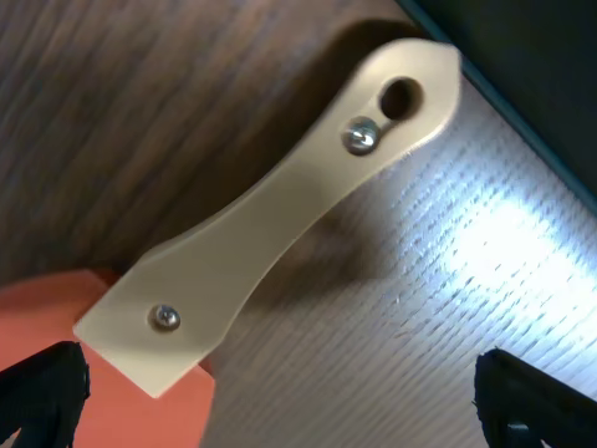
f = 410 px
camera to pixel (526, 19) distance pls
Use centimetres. 10.6 cm
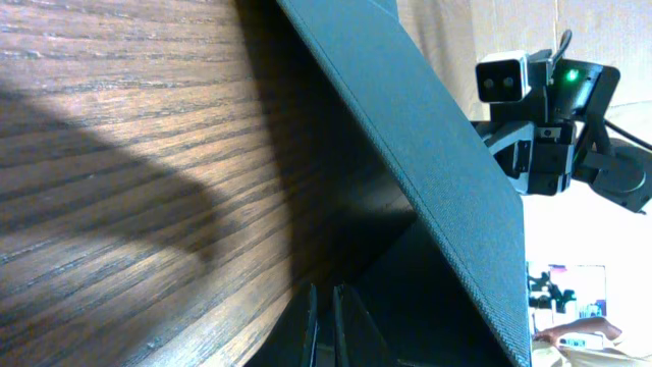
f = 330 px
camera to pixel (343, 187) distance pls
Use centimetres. 18.2 cm
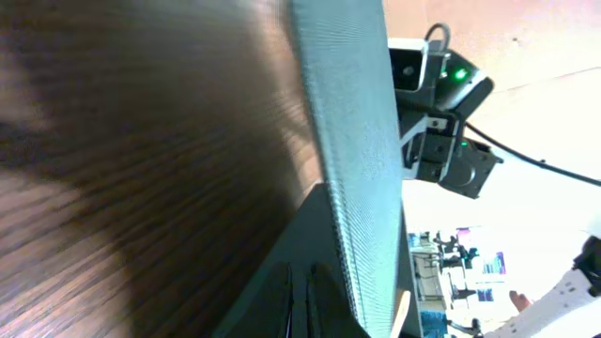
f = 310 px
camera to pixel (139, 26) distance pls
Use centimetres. 15.4 cm
